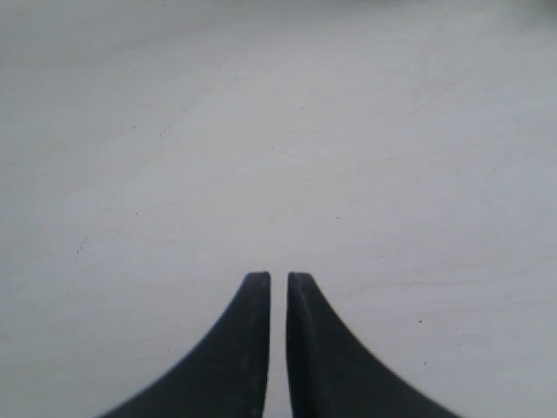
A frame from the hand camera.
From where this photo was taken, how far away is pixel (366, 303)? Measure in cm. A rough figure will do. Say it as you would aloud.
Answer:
Thirty-two centimetres
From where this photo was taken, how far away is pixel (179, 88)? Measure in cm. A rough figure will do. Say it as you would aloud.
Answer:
Thirty-three centimetres
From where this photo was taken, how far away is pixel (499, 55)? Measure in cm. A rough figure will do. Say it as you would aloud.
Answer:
Twenty-eight centimetres
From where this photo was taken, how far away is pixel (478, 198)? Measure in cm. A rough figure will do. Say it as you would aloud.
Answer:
Twenty-nine centimetres
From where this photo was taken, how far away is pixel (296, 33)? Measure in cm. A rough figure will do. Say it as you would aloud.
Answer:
Thirty-one centimetres
